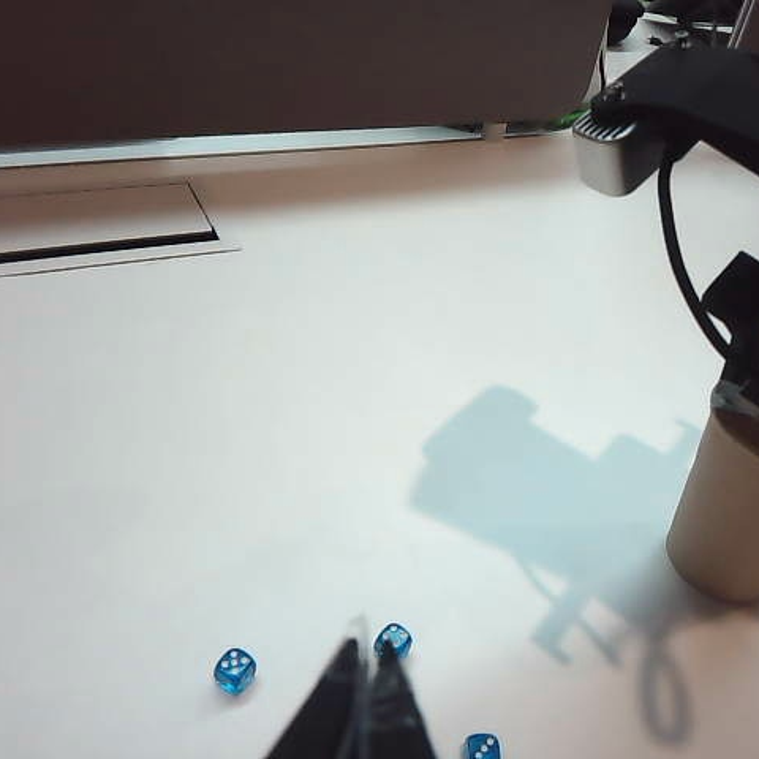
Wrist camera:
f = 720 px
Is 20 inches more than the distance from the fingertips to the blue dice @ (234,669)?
yes
